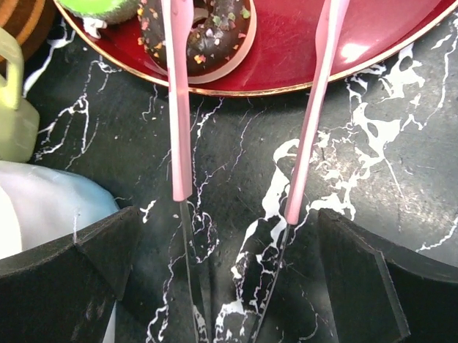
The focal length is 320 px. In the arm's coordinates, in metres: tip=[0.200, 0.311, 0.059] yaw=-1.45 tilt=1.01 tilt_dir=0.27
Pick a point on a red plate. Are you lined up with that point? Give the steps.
Red plate: at (385, 23)
Spot straight below the gripper: (244, 216)
Error right in the picture ≈ 0.085 m
Error up in the picture ≈ 0.112 m
Picture right, in the arm's axes = (cos(yaw), sin(yaw)) = (cos(-1.45), sin(-1.45)) = (0.121, -0.993)
Picture up, in the arm's axes = (-sin(yaw), cos(yaw)) = (0.993, 0.121)
Move = error right × picture right + error up × picture up = 0.085 × (0.121, -0.993) + 0.112 × (0.993, 0.121) = (0.122, -0.071) m
New position = tip + move = (0.200, 0.311) + (0.122, -0.071) = (0.322, 0.240) m
Length of the move = √(0.122² + (-0.071)²) = 0.141 m
Lined up (within 0.02 m)? 0.141 ≥ 0.02, so no
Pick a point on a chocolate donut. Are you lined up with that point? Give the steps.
Chocolate donut: at (221, 36)
Spot straight below the gripper: (244, 216)
Error right in the picture ≈ -0.005 m
Error up in the picture ≈ 0.095 m
Picture right, in the arm's axes = (cos(yaw), sin(yaw)) = (cos(-1.45), sin(-1.45)) = (0.121, -0.993)
Picture up, in the arm's axes = (-sin(yaw), cos(yaw)) = (0.993, 0.121)
Move = error right × picture right + error up × picture up = -0.005 × (0.121, -0.993) + 0.095 × (0.993, 0.121) = (0.094, 0.016) m
New position = tip + move = (0.200, 0.311) + (0.094, 0.016) = (0.294, 0.327) m
Length of the move = √(0.094² + 0.016²) = 0.095 m
Lined up (within 0.02 m)? 0.095 ≥ 0.02, so no
